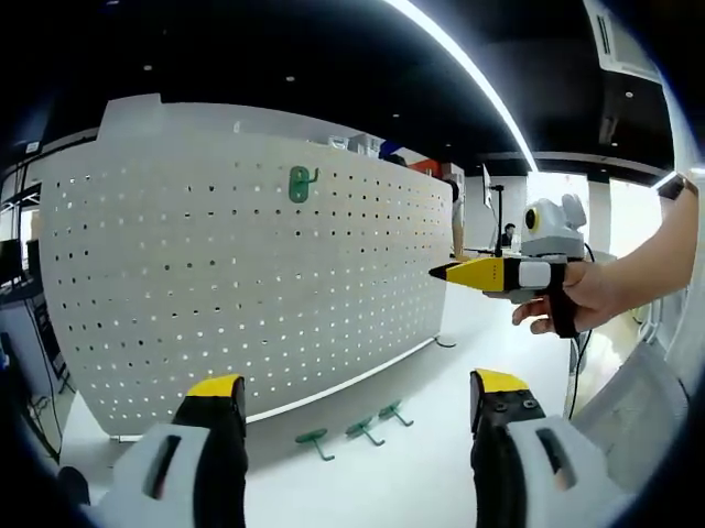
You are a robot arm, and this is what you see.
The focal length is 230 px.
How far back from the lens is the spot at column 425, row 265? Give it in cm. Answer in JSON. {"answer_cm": 45.4}
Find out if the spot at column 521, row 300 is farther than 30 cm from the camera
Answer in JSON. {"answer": false}
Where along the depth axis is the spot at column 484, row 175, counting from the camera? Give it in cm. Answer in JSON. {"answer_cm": 168.7}
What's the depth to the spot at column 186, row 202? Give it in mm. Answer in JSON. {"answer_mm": 182}
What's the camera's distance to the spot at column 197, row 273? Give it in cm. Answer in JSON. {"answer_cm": 20.2}
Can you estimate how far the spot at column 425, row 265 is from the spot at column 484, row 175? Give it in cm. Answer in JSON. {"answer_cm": 176.7}
